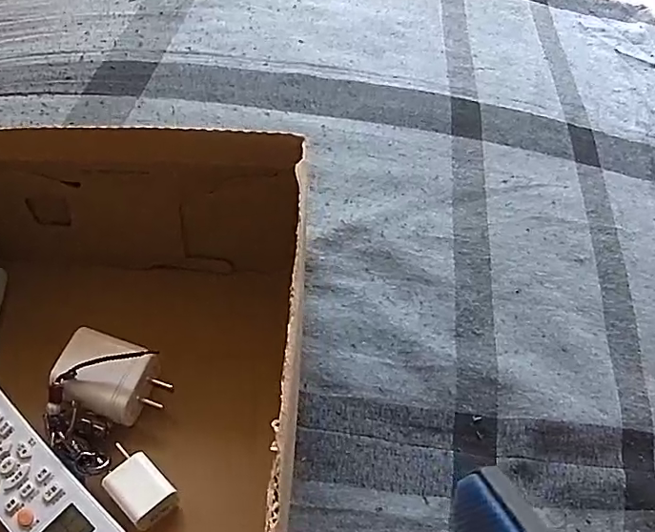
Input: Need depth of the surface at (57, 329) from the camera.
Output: ~13.4 in
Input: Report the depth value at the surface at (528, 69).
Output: ~22.1 in
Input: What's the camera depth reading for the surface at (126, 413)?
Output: ~11.4 in
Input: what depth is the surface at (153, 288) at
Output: ~14.4 in
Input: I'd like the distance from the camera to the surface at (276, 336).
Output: ~14.0 in
